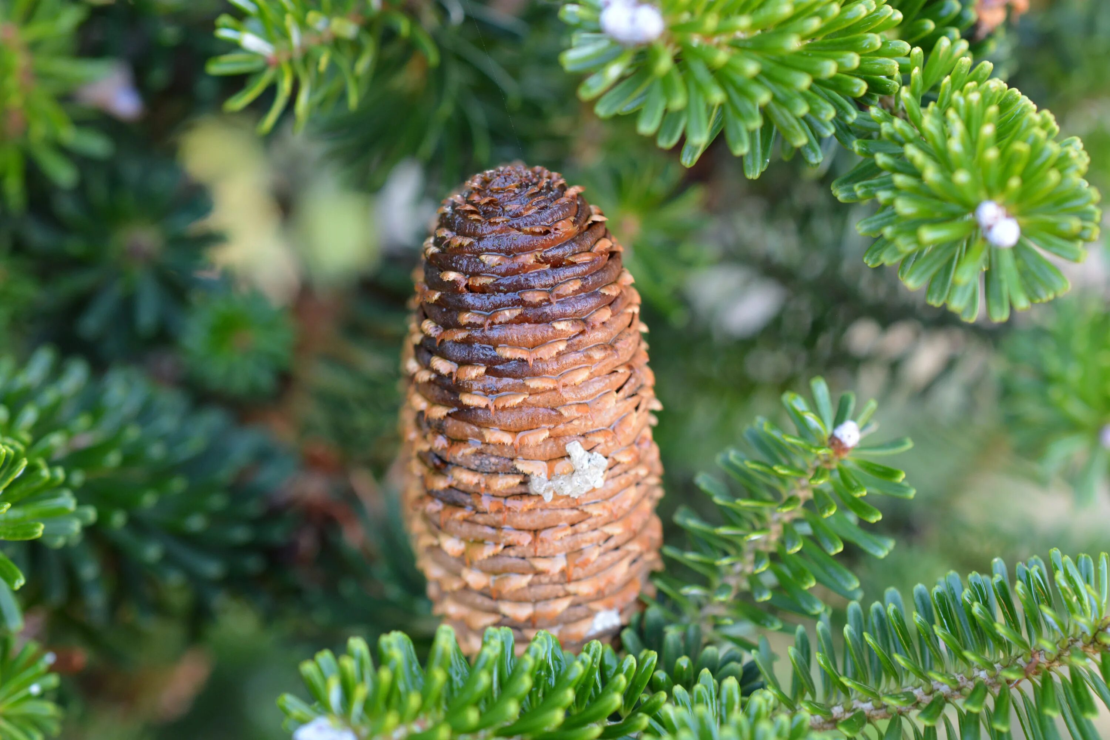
What size is the upright fir cone located at [528, 415] along its longest edge (cm)?
6.0 cm
how wide would u say the upright fir cone located at [528, 415] is
(Unit: cm)
3.2 cm
